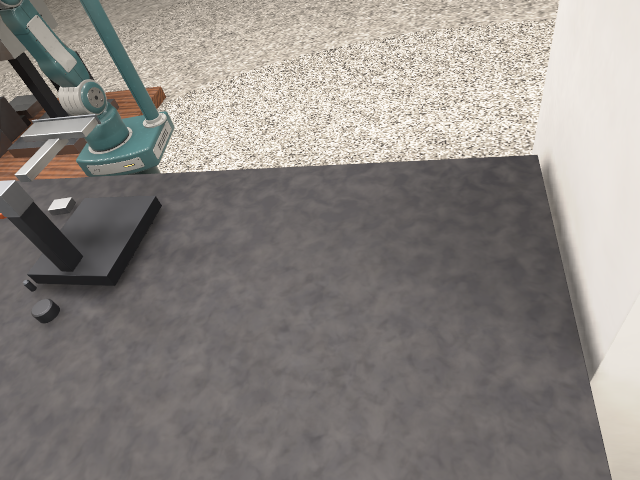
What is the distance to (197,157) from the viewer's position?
9.769 feet

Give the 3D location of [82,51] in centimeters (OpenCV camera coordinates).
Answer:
(-266.2, -211.3, 493.5)

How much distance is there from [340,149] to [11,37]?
2.106m

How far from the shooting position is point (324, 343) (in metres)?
0.854

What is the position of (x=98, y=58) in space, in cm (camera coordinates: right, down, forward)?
(-235.3, -192.8, 467.6)

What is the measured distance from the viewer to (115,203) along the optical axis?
1.228m

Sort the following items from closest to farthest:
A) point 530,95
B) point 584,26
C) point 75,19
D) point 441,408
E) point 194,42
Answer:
point 441,408 → point 584,26 → point 530,95 → point 194,42 → point 75,19

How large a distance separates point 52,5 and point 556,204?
804.8cm

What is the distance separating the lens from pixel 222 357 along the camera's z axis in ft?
2.886

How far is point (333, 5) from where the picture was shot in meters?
4.338

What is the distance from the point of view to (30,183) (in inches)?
58.93

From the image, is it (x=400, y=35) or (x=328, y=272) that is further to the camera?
(x=400, y=35)

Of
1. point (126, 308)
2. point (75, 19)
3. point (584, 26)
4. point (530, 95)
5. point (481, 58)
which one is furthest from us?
point (75, 19)

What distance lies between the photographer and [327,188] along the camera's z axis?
3.820 feet

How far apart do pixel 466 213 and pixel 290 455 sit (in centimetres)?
63.1

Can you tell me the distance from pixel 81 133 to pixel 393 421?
2.971 feet

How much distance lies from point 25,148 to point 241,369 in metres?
3.204

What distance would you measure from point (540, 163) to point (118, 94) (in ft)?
11.673

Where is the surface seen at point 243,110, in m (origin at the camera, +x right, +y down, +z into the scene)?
(-0.571, -0.966, 3.285)

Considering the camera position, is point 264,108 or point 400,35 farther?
point 400,35

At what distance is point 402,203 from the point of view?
107.0 centimetres

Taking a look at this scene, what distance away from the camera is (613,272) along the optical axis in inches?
26.16

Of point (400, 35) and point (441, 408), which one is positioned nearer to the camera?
point (441, 408)
